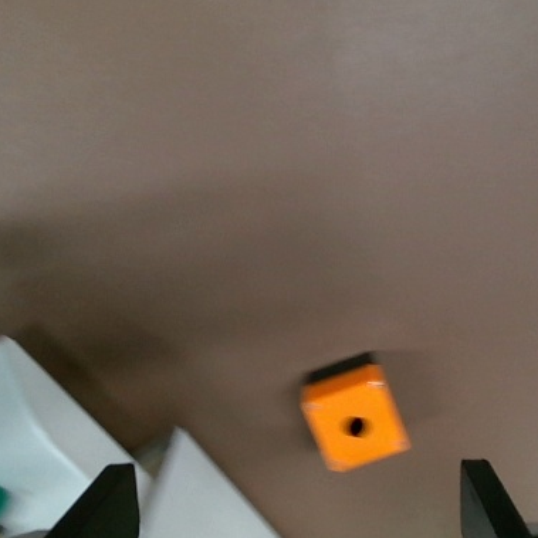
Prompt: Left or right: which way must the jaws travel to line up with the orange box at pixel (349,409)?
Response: right

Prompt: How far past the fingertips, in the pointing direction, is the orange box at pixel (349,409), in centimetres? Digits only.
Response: 32.0

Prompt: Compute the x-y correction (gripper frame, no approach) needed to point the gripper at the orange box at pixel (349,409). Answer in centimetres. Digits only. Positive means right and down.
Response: 2.7, 10.4

